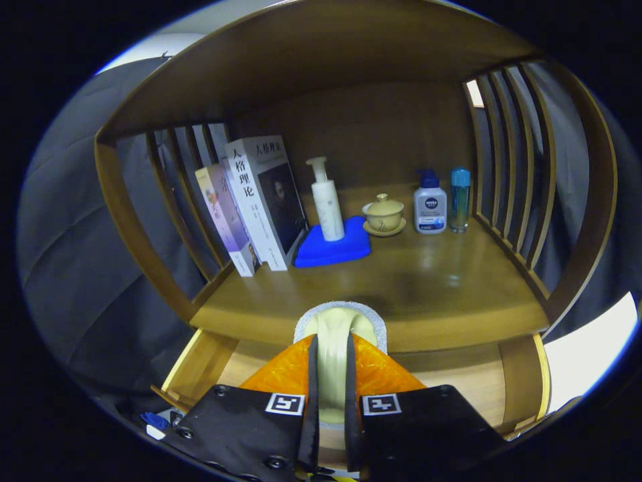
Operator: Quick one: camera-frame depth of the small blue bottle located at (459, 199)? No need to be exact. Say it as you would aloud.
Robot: three hundred thirty-six millimetres
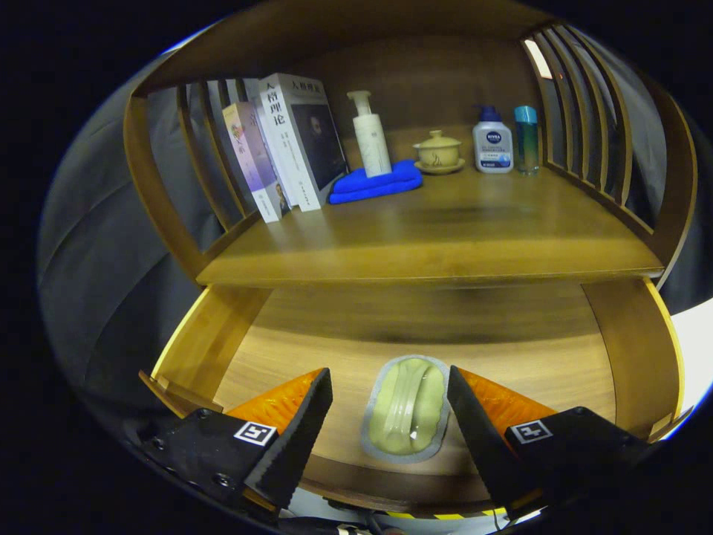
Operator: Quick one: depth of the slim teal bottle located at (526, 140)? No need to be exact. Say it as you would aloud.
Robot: two hundred fifty-eight millimetres
